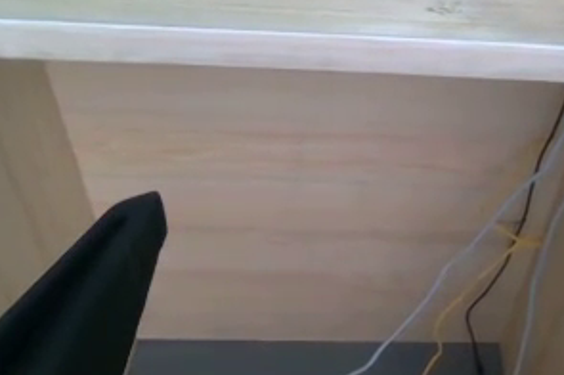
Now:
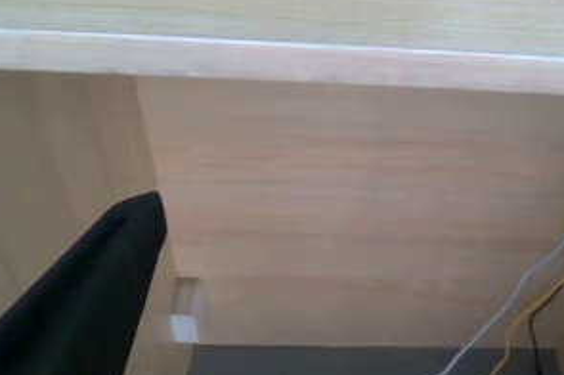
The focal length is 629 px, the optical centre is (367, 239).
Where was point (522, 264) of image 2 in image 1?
[454, 258]
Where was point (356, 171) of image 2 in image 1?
[274, 163]
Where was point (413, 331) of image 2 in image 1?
[353, 325]
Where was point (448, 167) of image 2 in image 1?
[366, 159]
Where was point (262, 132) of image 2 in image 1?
[176, 125]
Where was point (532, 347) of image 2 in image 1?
[469, 341]
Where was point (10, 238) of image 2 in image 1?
out of view
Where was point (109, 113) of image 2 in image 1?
[8, 105]
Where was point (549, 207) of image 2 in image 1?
[473, 200]
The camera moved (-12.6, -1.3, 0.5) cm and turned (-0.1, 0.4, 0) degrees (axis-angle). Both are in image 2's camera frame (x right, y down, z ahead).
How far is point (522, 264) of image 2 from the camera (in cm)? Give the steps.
Match in image 1: (454, 258)
Lens distortion: small
Corrected for the turn = (454, 258) rotated by (0.1, -0.4, 0) degrees = (450, 257)
Disparity in x = 450 - 522 = -72 px
Pixels from centre = 450 - 367 = 83 px
Depth = (focal length × move right - pixels from centre × move ahead) / disparity = (629 × (-12.6) - 83 × 0.5) / (-72) = (-7925.4 - 41.5) / (-72) = -7966.9 / (-72) = 110.7 cm
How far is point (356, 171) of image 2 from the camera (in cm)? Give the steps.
Match in image 1: (274, 163)
Lens distortion: small
Corrected for the turn = (274, 163) rotated by (0.1, -0.4, 0) degrees = (269, 162)
Disparity in x = 269 - 356 = -87 px
Pixels from centre = 269 - 367 = -98 px
Depth = (focal length × move right - pixels from centre × move ahead) / disparity = (629 × (-12.6) - (-98) × 0.5) / (-87) = (-7925.4 - (-49)) / (-87) = -7876.4 / (-87) = 90.5 cm
